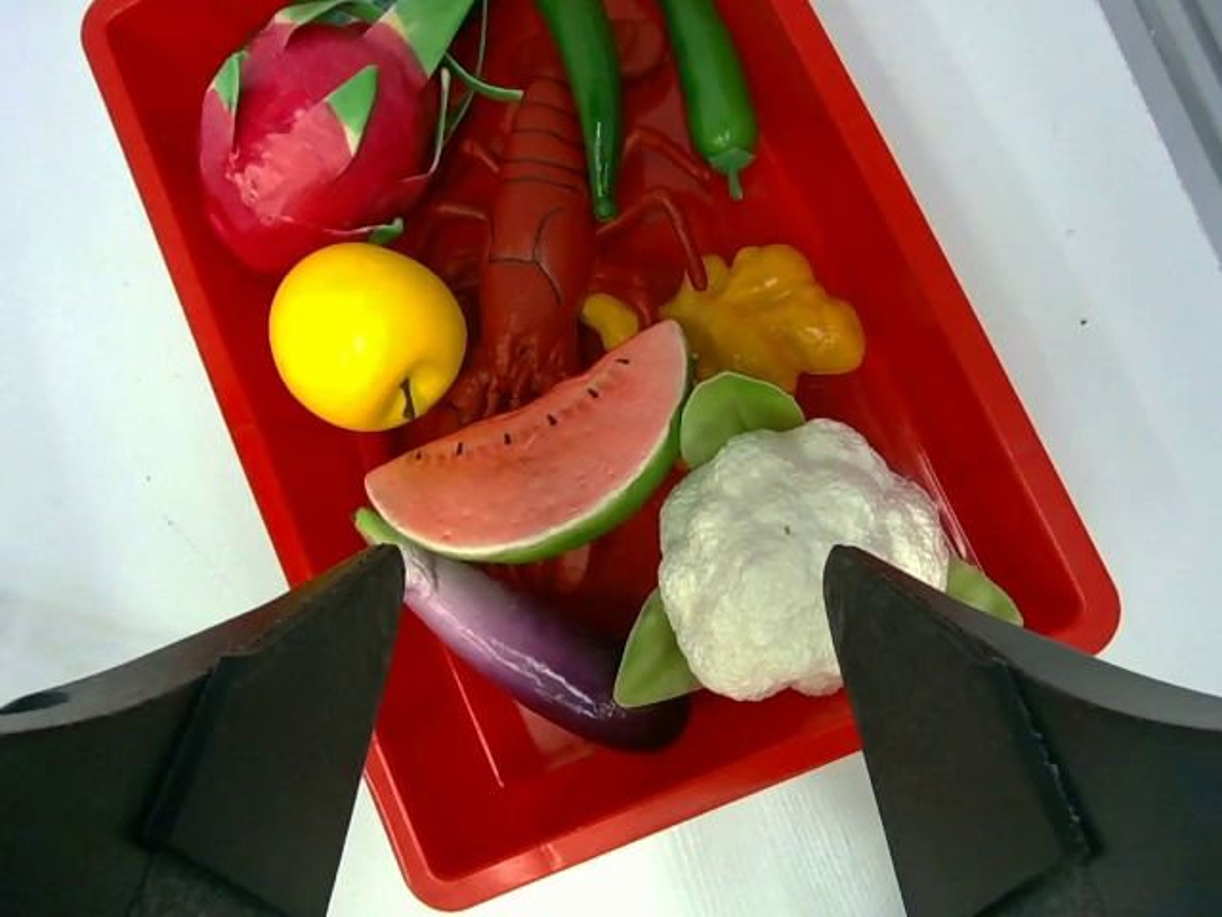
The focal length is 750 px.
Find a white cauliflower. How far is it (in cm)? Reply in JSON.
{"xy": [753, 524], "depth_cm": 27.9}
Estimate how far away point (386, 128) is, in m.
0.320
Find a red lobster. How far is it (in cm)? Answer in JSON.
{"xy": [541, 268], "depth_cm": 32.5}
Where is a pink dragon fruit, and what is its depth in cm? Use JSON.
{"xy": [319, 123], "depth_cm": 30.5}
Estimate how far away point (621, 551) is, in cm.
35.5
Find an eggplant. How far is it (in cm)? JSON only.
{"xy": [554, 663], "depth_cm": 31.7}
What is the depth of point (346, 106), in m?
0.306
